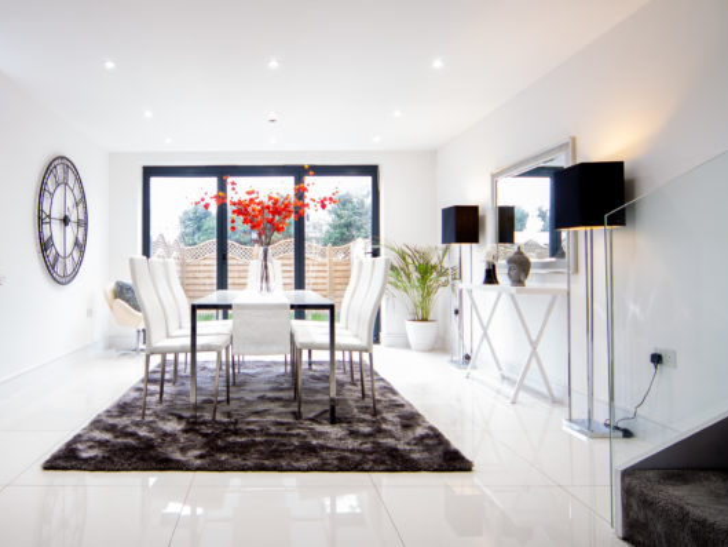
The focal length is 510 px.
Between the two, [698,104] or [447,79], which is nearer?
[698,104]

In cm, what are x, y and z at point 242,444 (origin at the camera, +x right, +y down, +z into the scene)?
(-64, 88, 254)

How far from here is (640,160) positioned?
9.99 feet

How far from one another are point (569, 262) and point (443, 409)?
1234 millimetres

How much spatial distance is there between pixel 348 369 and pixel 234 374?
1.02 m

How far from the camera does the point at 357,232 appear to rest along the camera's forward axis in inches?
241

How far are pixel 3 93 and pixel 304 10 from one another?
229 cm

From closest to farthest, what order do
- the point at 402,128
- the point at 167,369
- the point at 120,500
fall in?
1. the point at 120,500
2. the point at 167,369
3. the point at 402,128

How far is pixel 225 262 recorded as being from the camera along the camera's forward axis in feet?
19.1

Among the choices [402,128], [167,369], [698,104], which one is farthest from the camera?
[402,128]

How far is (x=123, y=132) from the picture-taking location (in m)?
4.74

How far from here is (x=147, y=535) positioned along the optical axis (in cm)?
165

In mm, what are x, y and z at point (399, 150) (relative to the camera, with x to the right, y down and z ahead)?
(366, -1435, 6081)

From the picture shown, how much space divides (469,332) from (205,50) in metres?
3.52

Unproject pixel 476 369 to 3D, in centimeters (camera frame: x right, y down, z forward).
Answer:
(96, 87, 478)

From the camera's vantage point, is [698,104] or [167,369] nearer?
[698,104]

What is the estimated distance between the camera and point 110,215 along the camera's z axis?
5.45 metres

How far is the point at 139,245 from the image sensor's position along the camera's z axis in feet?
18.4

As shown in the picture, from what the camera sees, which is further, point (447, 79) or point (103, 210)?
point (103, 210)

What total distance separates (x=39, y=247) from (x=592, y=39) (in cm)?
415

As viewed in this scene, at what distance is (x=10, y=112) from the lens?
3.32 m

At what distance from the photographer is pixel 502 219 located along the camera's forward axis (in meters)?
4.44

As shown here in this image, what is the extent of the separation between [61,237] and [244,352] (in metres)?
2.57
